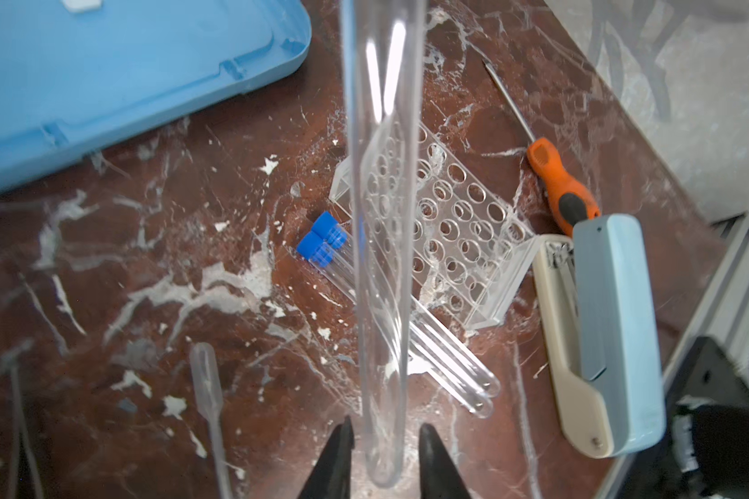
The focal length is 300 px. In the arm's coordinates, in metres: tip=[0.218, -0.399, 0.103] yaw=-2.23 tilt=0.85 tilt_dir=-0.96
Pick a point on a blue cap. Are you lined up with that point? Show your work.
Blue cap: at (328, 229)
Where the gripper would land if lowered straight down: (332, 416)
Error right in the picture: about -0.010 m
Error up in the picture: about 0.103 m
Picture right, in the arm's axes = (cos(yaw), sin(yaw)) = (cos(-2.23), sin(-2.23)) = (-0.612, -0.790)
Picture up, in the arm's axes = (-sin(yaw), cos(yaw)) = (0.790, -0.612)
Move = error right * picture right + error up * picture up = -0.010 * (-0.612, -0.790) + 0.103 * (0.790, -0.612) = (0.087, -0.055) m
Goal = tip + move = (0.218, -0.399) + (0.087, -0.055) = (0.305, -0.454) m
Distance to move = sqrt(0.087^2 + (-0.055)^2) = 0.103 m
Lined up (within 0.02 m)? 0.103 >= 0.02, so no
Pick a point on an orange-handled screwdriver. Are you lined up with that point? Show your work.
Orange-handled screwdriver: at (574, 205)
Where the gripper would land if lowered straight down: (332, 416)
Error right in the picture: about 0.191 m
Error up in the picture: about 0.148 m
Picture right, in the arm's axes = (cos(yaw), sin(yaw)) = (cos(-2.23), sin(-2.23)) = (-0.612, -0.790)
Picture up, in the arm's axes = (-sin(yaw), cos(yaw)) = (0.790, -0.612)
Move = error right * picture right + error up * picture up = 0.191 * (-0.612, -0.790) + 0.148 * (0.790, -0.612) = (0.000, -0.241) m
Goal = tip + move = (0.218, -0.399) + (0.000, -0.241) = (0.218, -0.640) m
Distance to move = sqrt(0.000^2 + (-0.241)^2) = 0.241 m
Lined up (within 0.02 m)? 0.241 >= 0.02, so no
